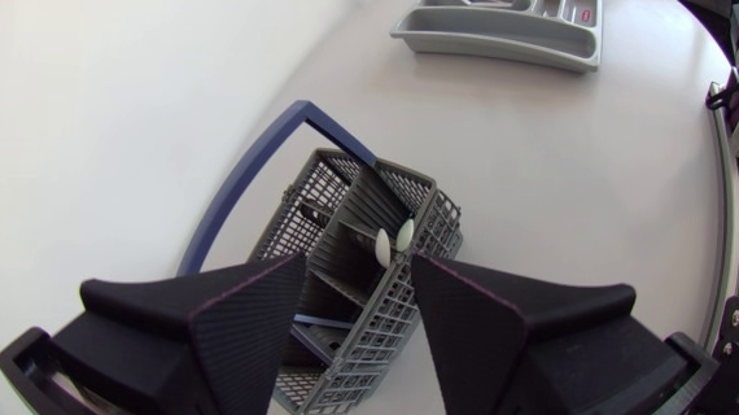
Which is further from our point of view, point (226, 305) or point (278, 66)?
point (278, 66)

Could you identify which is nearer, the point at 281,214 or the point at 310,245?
the point at 281,214

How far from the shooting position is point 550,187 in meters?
0.28

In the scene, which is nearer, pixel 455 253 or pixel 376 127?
pixel 455 253

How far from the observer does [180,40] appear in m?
0.47

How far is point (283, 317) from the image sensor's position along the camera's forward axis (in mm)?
85

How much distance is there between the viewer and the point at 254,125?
0.68 m

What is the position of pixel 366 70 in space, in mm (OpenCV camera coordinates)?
(-5, -272, 541)

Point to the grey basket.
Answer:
(331, 204)

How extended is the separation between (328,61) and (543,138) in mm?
532

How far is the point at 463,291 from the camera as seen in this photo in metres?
0.07

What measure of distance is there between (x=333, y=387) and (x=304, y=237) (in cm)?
17.4

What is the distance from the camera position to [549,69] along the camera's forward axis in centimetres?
33.1

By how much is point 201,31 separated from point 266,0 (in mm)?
194

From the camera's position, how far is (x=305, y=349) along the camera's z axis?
0.26m

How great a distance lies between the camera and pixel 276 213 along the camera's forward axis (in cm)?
29.3

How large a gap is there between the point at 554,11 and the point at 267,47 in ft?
2.14

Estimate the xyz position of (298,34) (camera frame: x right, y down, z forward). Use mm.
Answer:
(-189, -466, 680)
